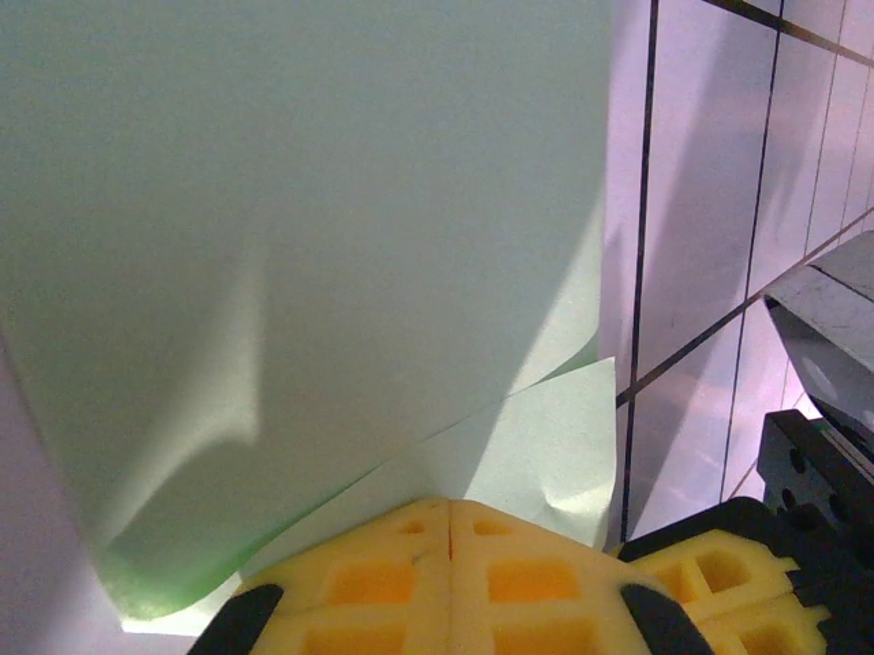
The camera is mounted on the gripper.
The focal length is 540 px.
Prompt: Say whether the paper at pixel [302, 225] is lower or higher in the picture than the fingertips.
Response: higher

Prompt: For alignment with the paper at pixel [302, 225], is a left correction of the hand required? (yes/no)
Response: yes

